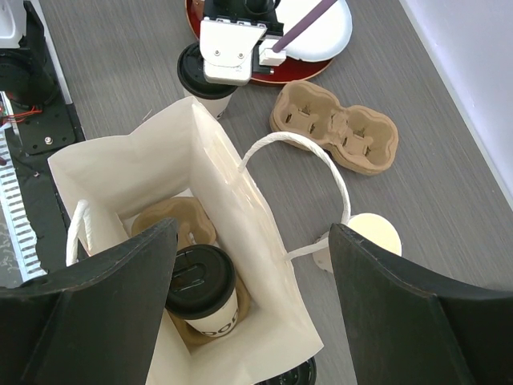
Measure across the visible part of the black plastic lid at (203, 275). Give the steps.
Actual span ≈ 8.0 cm
Edges: (194, 318), (211, 245)
Span in the image = √((211 - 194)² + (318 - 245)²) = 75 px
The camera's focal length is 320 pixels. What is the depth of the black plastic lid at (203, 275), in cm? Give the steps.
Distance from the camera = focal length · actual span / span in the image = 320 · 8.0 / 75 = 34.1 cm
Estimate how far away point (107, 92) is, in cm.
50.7
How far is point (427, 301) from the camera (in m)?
0.06
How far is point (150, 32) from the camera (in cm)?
54.9
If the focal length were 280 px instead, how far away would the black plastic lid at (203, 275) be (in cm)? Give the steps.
Distance from the camera = focal length · actual span / span in the image = 280 · 8.0 / 75 = 29.9 cm
